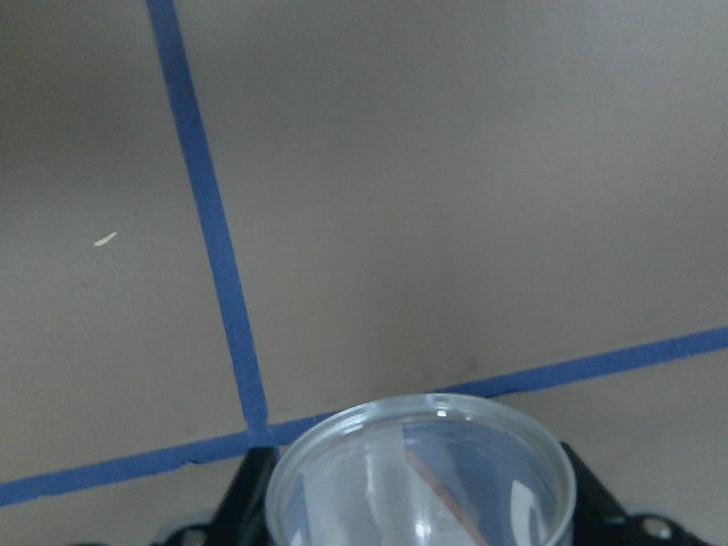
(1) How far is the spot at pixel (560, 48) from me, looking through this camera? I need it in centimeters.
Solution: 21.4 centimeters
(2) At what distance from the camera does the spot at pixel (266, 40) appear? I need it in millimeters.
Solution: 206 millimeters
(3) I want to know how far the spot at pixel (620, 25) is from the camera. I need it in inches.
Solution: 8.5 inches
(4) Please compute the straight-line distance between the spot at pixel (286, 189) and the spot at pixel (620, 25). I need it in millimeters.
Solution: 152 millimeters
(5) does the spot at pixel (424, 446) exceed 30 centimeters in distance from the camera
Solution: Nope
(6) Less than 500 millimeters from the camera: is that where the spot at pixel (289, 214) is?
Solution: Yep
